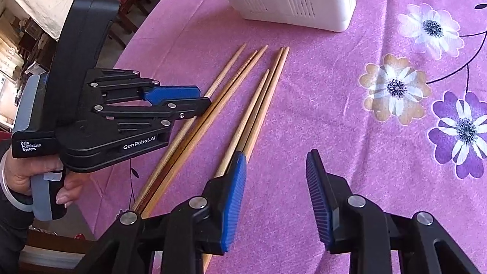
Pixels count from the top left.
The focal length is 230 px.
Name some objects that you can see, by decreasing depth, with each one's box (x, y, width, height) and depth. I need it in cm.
- wooden chopstick: [243, 47, 46, 115], 19.2 cm
- wooden chopstick: [214, 69, 56, 108], 19.2 cm

